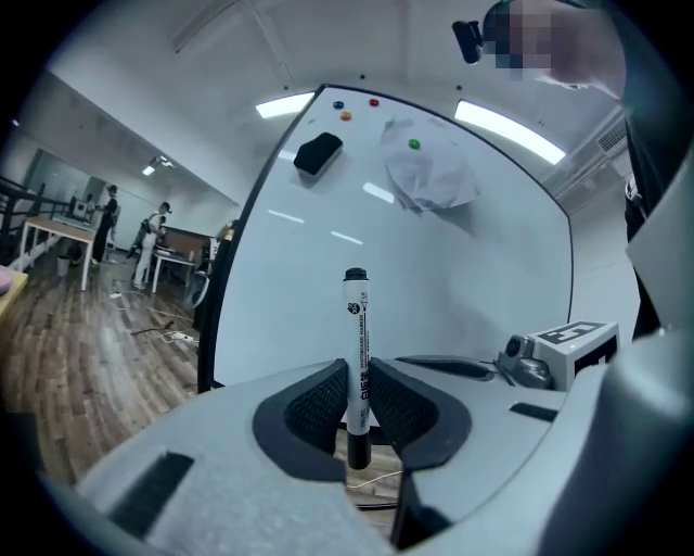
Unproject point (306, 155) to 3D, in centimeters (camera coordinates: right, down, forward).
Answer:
(-9.2, -25.3, 28.4)

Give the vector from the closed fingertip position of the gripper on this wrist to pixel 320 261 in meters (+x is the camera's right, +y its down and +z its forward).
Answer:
(-0.068, -0.088, 0.207)

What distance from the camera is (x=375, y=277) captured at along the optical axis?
32.3 cm

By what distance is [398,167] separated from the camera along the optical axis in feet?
1.100

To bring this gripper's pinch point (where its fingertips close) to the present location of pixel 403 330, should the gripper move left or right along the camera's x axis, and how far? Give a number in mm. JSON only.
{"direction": "right", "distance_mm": 102}

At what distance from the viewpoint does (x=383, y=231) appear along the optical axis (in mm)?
329

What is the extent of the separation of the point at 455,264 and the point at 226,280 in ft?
1.672

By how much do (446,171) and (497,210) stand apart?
0.204 metres

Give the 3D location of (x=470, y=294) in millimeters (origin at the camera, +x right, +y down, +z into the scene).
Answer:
(284, 39, 340)

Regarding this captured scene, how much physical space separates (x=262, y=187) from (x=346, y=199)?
0.634 ft

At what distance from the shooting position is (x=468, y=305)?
338 millimetres

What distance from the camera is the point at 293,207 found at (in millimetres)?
318

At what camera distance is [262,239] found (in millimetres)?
310

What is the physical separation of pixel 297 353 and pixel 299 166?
0.381 m

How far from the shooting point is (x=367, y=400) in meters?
0.098

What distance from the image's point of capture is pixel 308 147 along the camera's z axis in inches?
11.08

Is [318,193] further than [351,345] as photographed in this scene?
Yes

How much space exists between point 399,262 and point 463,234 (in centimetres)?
18.9

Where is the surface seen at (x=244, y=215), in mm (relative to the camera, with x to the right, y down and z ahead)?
(-234, -139, 310)

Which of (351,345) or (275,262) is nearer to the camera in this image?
(351,345)

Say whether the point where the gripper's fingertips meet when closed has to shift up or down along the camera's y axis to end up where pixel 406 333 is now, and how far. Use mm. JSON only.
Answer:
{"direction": "down", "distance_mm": 62}

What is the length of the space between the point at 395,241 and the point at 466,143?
1.460 ft

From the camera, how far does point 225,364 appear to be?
0.937 feet

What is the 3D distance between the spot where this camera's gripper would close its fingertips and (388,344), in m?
0.235

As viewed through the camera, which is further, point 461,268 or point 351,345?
point 461,268
